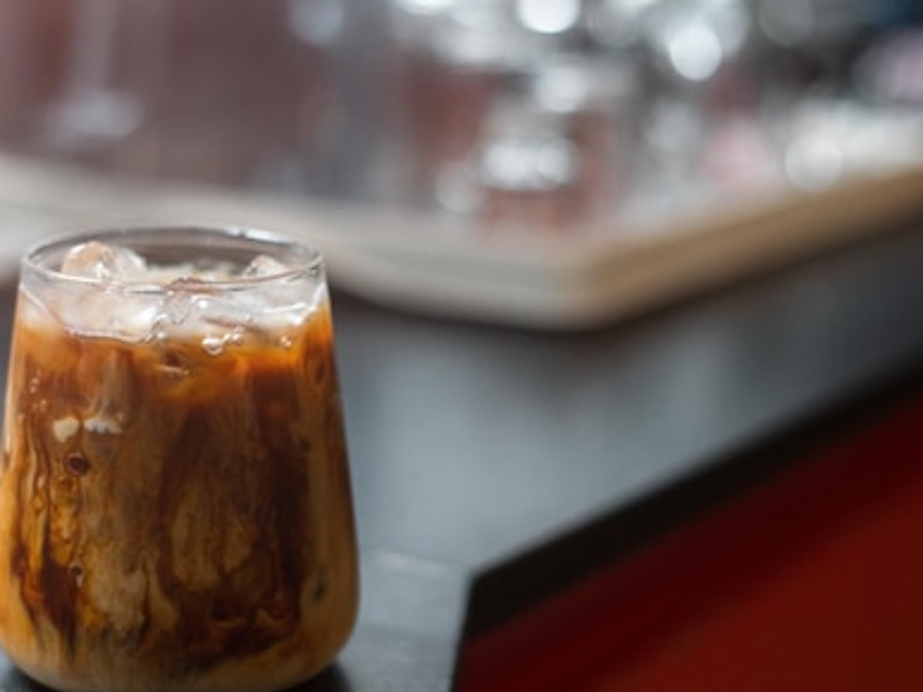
I'd like the real length of the rim of glass seen at (177,235), please.
=> Roughly 6.7 cm at its longest.
If I'm looking through this camera, how far away is the clear glass tumbler seen at (170,468)?
=> Estimated at 56.6 cm.
I want to know how far the rim of glass seen at (177,235) is from the clear glass tumbler seen at (170,468).
=> ~8.0 cm
